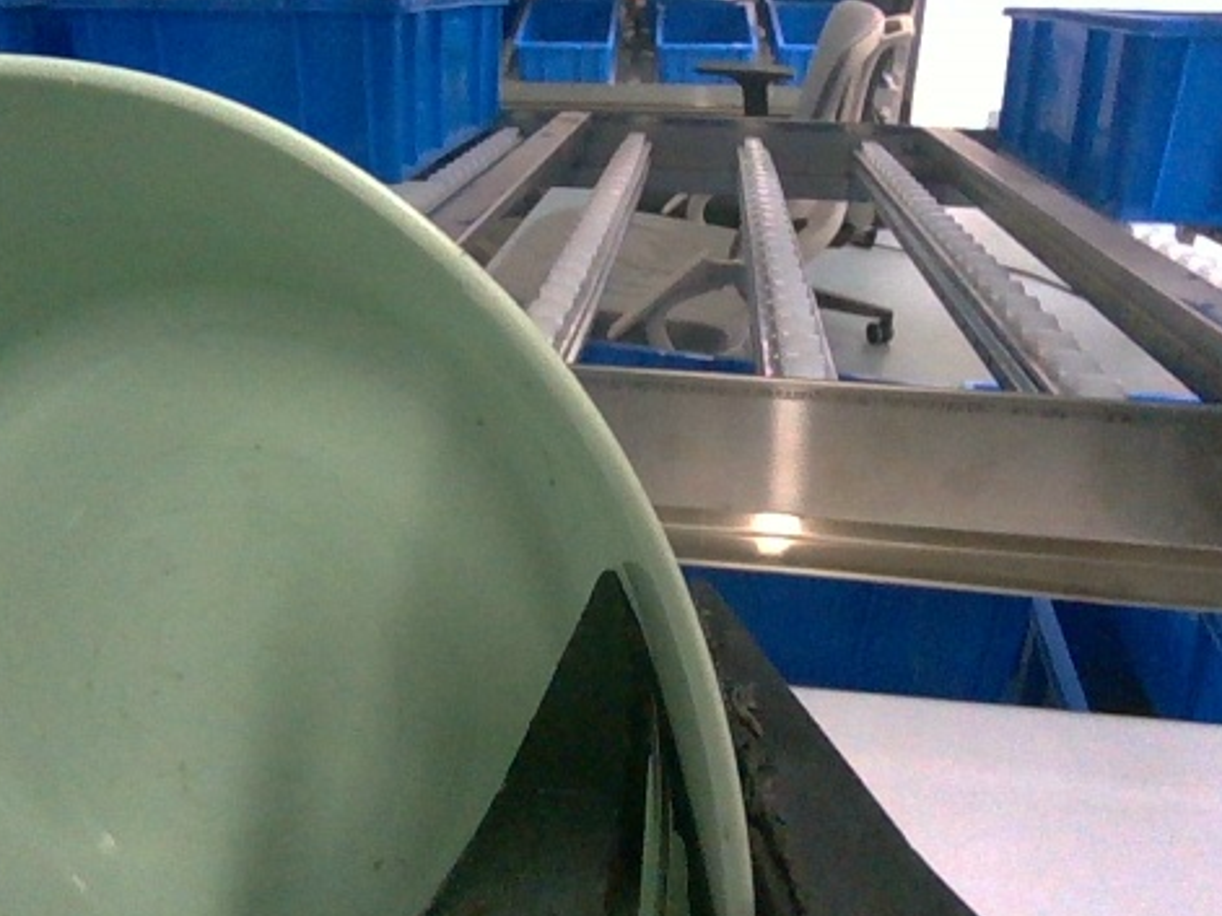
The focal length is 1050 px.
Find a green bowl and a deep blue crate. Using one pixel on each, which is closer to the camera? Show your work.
Green bowl: at (167, 520), depth ≈ 12.0 cm
Deep blue crate: at (1205, 118), depth ≈ 84.3 cm
Comparison: 12.0 < 84.3
Answer: green bowl
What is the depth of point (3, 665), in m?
0.123
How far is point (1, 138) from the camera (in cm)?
8.4
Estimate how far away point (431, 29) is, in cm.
96.8
